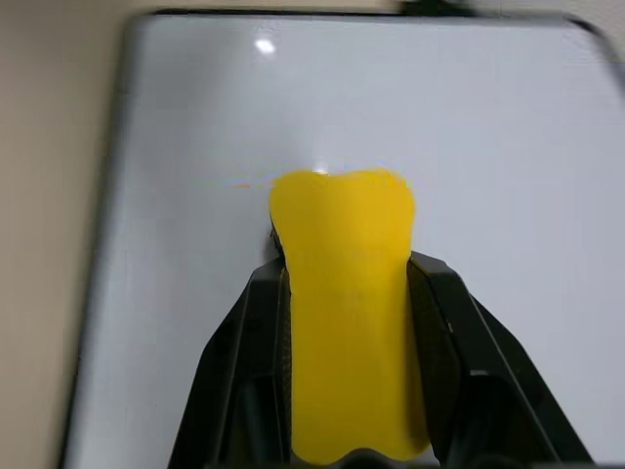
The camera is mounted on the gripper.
Operator: What's the as-the-crow-flies distance from the surface at <404, 452> to the eraser seen at <346, 304>?
Robot: They're about 32 mm apart.
Operator: Measure how far the surface at <421, 361> and the surface at <263, 288> are from each other.
Robot: Roughly 37 mm.
Operator: Checking: how far is the surface at <421, 361> from my camera right now?
Robot: Somewhere near 82 mm.
Operator: Quick one: depth of the surface at <379, 247>?
Robot: The depth is 94 mm.
Operator: Give an estimate of the distance between the surface at <379, 181> and the surface at <425, 317>.
Robot: Looks like 39 mm.
